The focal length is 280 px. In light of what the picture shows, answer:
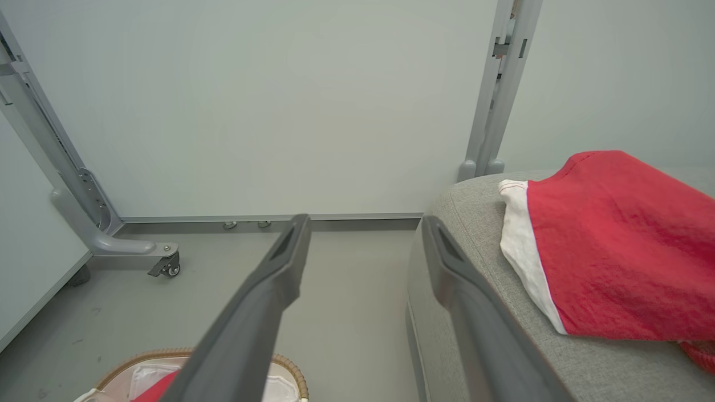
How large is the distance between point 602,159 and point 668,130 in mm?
648

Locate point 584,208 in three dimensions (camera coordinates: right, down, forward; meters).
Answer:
(0.183, 0.006, 0.222)

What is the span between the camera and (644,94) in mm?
582

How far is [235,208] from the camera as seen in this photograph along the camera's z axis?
2.451 feet

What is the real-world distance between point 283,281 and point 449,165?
25.90 inches

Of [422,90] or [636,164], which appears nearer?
[636,164]

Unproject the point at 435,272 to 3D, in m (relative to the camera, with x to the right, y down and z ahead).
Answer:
(0.024, 0.022, 0.087)

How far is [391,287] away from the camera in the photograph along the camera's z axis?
657 millimetres

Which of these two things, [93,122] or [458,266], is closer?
[458,266]

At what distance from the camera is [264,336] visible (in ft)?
0.23

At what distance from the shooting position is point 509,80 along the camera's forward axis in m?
0.57

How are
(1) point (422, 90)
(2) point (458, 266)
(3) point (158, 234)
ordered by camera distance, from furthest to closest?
1. (3) point (158, 234)
2. (1) point (422, 90)
3. (2) point (458, 266)

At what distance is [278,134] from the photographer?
0.63m

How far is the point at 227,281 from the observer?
67.6 cm

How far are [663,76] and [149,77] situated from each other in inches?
42.54

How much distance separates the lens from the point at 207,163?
26.37 inches

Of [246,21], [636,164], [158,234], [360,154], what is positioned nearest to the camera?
[636,164]

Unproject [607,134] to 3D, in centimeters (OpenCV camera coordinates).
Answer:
(58.7, -15.5, 63.7)

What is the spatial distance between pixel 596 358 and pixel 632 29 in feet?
2.18

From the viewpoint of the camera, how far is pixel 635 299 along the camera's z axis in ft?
0.57

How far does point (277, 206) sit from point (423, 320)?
49.4 cm

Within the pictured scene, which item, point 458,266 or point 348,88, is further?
point 348,88

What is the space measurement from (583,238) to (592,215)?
21 mm
